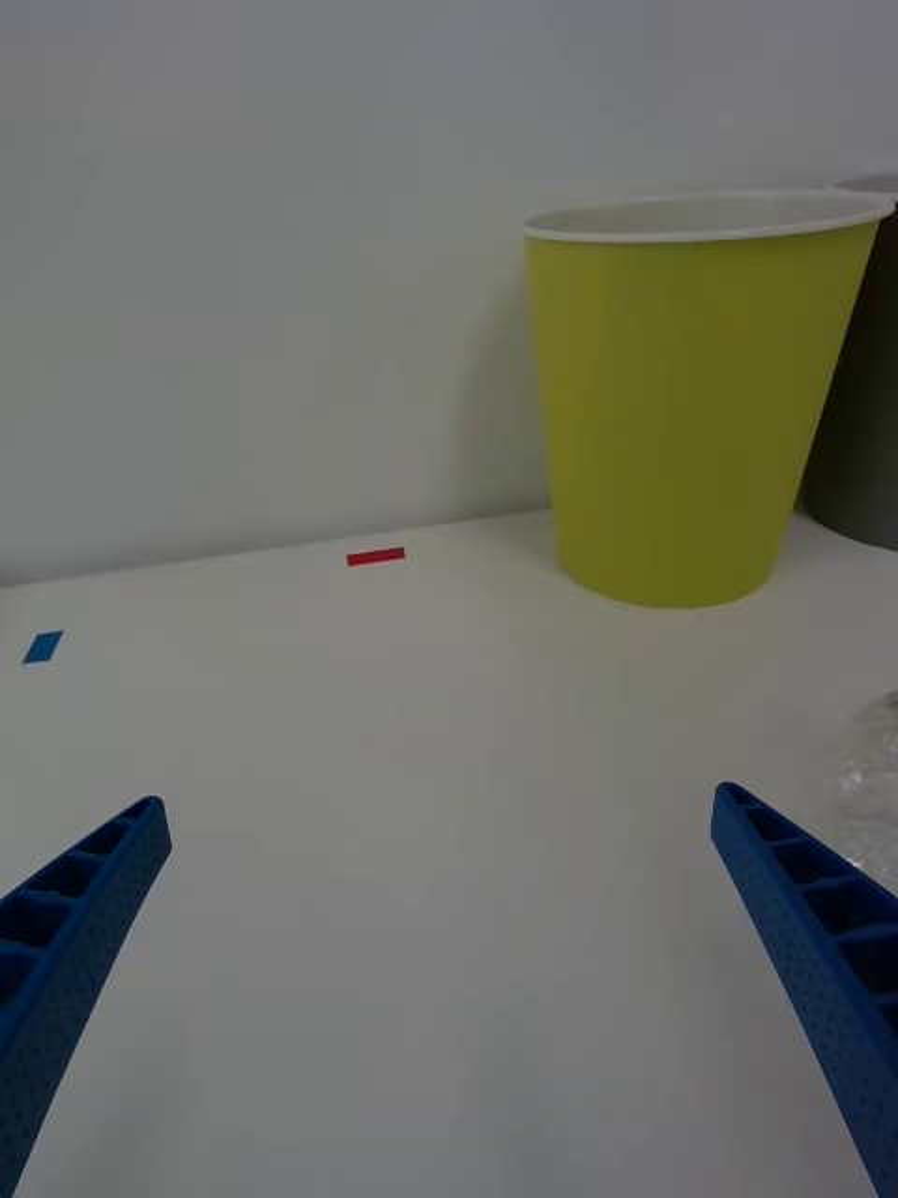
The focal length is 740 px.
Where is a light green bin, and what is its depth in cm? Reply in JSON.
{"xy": [687, 395], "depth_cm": 40.4}
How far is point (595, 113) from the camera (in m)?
0.490
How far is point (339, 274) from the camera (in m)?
0.520
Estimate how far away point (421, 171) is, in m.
0.493
